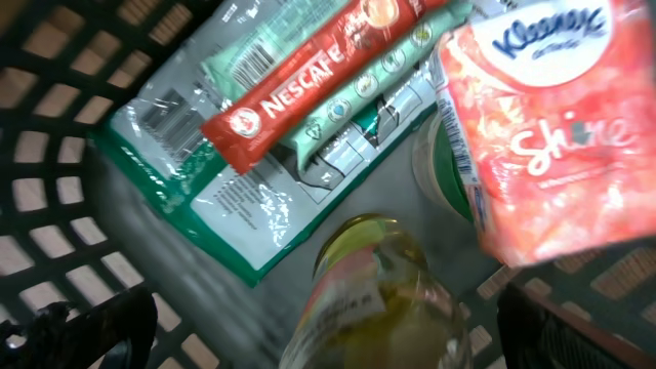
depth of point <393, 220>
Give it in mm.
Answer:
~190 mm
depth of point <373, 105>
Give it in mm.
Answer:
~187 mm
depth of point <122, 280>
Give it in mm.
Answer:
~190 mm
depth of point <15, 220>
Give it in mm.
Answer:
~161 mm
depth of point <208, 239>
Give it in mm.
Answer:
~202 mm
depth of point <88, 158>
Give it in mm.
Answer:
~204 mm
